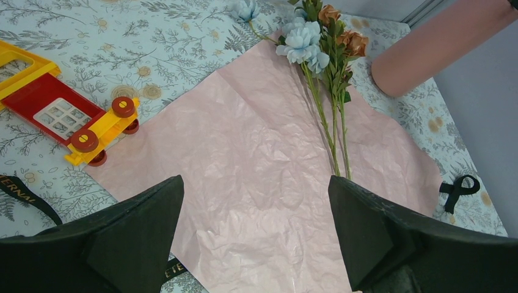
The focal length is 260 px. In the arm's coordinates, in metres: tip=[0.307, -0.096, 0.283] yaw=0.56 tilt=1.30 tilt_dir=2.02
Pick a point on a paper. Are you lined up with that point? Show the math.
Paper: at (234, 137)
Spot straight below the gripper: (185, 229)
Gap right in the image ≈ 0.066 m
Gap up in the image ≈ 0.157 m
Image right, in the arm's axes = (cos(yaw), sin(yaw)) = (cos(0.56), sin(0.56)) = (0.847, 0.531)
Image up, in the arm's axes = (-sin(yaw), cos(yaw)) = (-0.531, 0.847)
Move = gap right · image right + gap up · image up = 0.066 · (0.847, 0.531) + 0.157 · (-0.531, 0.847) = (-0.027, 0.168) m
Goal = tip + move = (0.307, -0.096) + (-0.027, 0.168) = (0.280, 0.072) m
Length of the move = √((-0.027)² + 0.168²) = 0.170 m
Lined up (within 0.02 m)? 0.170 ≥ 0.02, so no
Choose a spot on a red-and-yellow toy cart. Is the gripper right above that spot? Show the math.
Red-and-yellow toy cart: at (85, 127)
Spot straight below the gripper: (185, 229)
Gap right in the image ≈ -0.144 m
Gap up in the image ≈ 0.111 m
Image right, in the arm's axes = (cos(yaw), sin(yaw)) = (cos(0.56), sin(0.56)) = (0.847, 0.531)
Image up, in the arm's axes = (-sin(yaw), cos(yaw)) = (-0.531, 0.847)
Move = gap right · image right + gap up · image up = -0.144 · (0.847, 0.531) + 0.111 · (-0.531, 0.847) = (-0.181, 0.018) m
Goal = tip + move = (0.307, -0.096) + (-0.181, 0.018) = (0.126, -0.078) m
Length of the move = √((-0.181)² + 0.018²) = 0.182 m
Lined up (within 0.02 m)? 0.182 ≥ 0.02, so no
